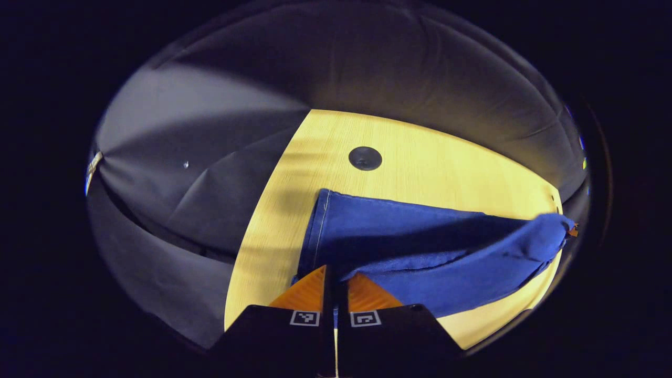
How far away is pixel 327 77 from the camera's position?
192 mm

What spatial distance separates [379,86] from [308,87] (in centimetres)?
11.1

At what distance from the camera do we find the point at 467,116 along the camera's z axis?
0.621 feet

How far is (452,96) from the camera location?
0.163 metres

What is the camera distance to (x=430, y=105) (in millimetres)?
201

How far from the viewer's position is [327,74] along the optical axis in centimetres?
18.5

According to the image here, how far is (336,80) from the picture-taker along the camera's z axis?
0.643ft

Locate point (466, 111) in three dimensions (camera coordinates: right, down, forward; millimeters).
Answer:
(210, -148, 177)

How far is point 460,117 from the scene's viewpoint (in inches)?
7.80

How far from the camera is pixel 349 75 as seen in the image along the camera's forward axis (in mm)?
183

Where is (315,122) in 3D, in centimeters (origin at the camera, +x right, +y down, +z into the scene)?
(-3.0, -11.9, 23.1)

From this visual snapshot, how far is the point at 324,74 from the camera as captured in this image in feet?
0.614

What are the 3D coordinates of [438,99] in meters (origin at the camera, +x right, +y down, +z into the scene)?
(0.155, -0.159, 0.182)
